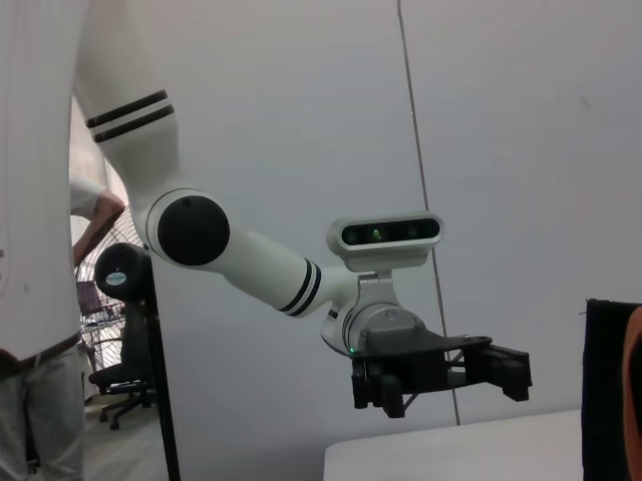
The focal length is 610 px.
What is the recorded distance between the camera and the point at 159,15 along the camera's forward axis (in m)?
0.863

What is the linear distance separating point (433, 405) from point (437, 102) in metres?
0.429

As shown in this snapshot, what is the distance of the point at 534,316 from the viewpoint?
85.8cm

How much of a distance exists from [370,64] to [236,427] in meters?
0.551

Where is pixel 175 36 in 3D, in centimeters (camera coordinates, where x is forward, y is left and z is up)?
(86.3, 21.5, 29.0)

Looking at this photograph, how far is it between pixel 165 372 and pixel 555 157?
24.82 inches

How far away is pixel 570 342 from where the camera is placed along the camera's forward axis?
85.8cm

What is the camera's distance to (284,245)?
0.867 meters

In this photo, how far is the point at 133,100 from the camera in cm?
45.9

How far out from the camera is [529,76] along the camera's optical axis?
851 millimetres

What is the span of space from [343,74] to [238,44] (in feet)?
0.507

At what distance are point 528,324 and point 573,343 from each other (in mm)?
68

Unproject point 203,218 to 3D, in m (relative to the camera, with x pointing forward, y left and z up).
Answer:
(0.463, 0.095, 0.018)

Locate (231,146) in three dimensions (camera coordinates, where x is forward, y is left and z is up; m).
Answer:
(0.865, 0.138, 0.136)

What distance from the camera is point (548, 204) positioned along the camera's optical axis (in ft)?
2.803

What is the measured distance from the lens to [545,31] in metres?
0.849

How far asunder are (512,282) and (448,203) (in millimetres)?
141

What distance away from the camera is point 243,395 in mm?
875
